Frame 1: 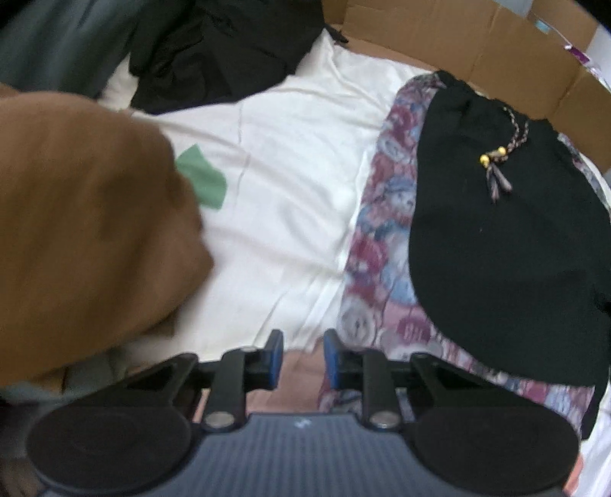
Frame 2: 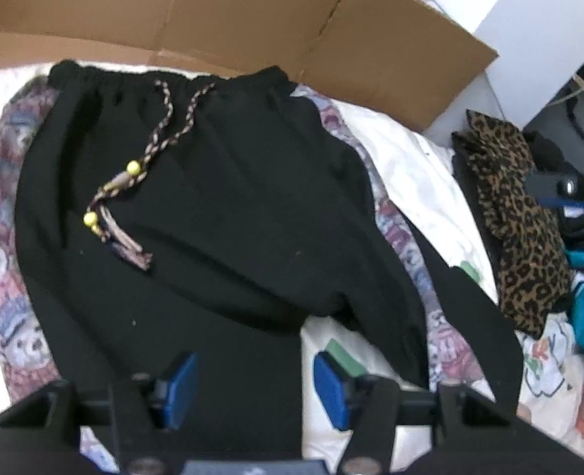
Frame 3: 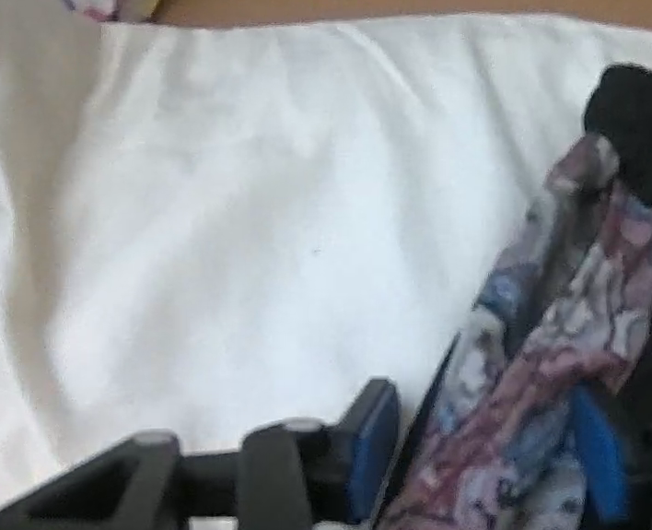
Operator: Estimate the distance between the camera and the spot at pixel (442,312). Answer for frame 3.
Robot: About 181 millimetres.
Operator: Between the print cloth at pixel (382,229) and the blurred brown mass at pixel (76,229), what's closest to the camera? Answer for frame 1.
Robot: The blurred brown mass.
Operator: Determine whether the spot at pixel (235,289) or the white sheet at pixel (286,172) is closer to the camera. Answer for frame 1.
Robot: The spot at pixel (235,289).
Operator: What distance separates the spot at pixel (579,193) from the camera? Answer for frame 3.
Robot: About 172 millimetres.
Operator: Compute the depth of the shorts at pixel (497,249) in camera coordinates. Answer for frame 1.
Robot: About 225 millimetres.
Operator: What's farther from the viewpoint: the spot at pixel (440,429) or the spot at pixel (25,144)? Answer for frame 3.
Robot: The spot at pixel (25,144).
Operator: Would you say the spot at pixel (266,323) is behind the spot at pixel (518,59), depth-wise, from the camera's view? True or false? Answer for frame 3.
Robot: False.
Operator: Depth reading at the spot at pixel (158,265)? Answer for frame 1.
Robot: About 163 millimetres.
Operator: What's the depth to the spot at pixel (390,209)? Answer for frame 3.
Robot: About 196 millimetres.
